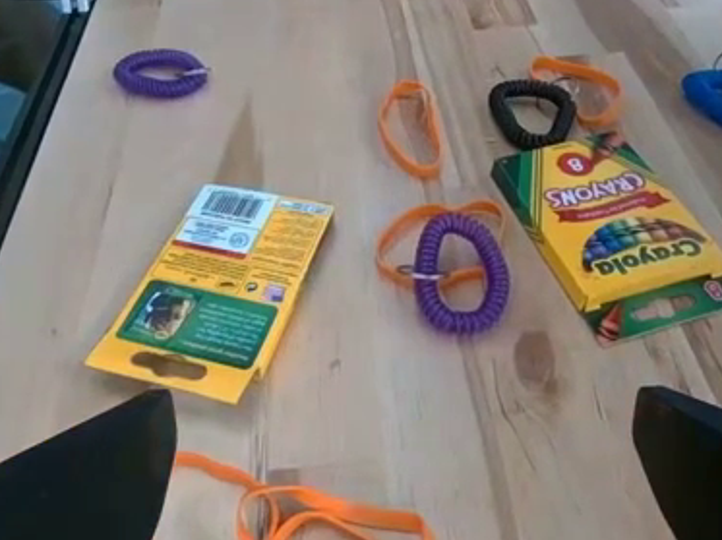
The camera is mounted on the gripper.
Check whether the purple coil seen at [455, 322] measures more than 6 cm from side to side.
Nope
Looking at this photo, what's the depth of the yellow-and-green crayon box seen at [624, 242]?
28.2 cm
Q: distance between the purple coil seen at [455, 322] and the yellow-and-green crayon box seen at [624, 242]?
8.8 cm
